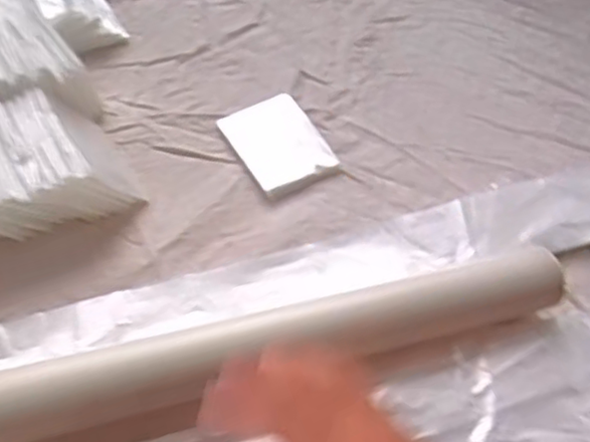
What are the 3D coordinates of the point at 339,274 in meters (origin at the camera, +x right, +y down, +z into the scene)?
(0.028, 0.034, 0.430)

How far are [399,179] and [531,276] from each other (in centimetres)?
12.9

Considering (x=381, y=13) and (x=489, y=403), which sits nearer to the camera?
(x=489, y=403)

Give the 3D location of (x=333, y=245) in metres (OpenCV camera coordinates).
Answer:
(0.025, 0.016, 0.448)

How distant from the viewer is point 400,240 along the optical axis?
454 mm

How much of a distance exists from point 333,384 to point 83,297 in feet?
0.606

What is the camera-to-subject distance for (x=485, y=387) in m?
0.393

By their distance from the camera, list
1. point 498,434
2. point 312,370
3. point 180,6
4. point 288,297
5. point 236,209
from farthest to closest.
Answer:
1. point 180,6
2. point 236,209
3. point 288,297
4. point 498,434
5. point 312,370

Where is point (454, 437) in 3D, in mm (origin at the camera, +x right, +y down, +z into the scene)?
(88, 119, 374)

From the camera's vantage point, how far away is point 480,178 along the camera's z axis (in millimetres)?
499

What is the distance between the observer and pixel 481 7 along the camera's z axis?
64.4cm

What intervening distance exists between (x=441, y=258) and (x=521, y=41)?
0.273 m

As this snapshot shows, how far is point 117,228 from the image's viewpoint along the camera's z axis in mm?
452

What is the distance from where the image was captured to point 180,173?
0.488m

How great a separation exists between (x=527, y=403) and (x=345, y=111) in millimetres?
261

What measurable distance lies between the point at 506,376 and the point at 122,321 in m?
0.229

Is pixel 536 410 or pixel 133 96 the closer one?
pixel 536 410

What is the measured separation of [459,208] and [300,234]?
0.112m

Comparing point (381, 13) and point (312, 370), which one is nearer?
point (312, 370)

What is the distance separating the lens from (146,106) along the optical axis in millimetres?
525

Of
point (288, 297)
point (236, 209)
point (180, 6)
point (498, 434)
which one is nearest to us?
point (498, 434)

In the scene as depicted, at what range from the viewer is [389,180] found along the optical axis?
0.496 meters

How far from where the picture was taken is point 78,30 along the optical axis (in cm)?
54.3
